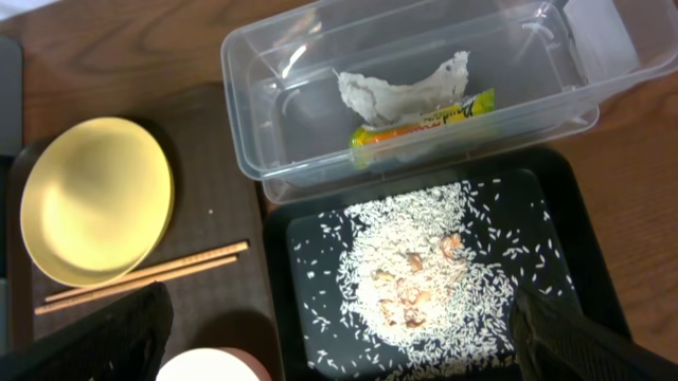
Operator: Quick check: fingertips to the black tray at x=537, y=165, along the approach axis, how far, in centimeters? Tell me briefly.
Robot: The black tray at x=537, y=165 is 21.7 cm ahead.
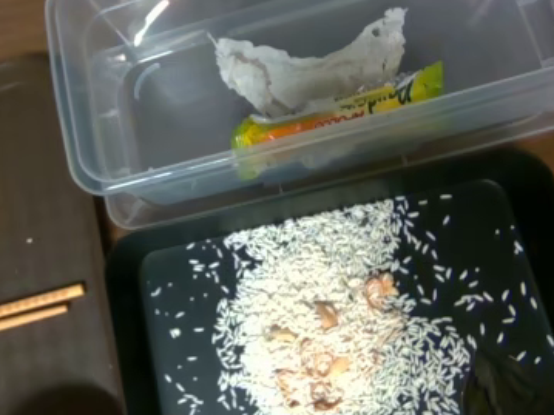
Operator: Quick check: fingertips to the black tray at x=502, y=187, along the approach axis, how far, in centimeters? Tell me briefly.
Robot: The black tray at x=502, y=187 is 22.3 cm ahead.
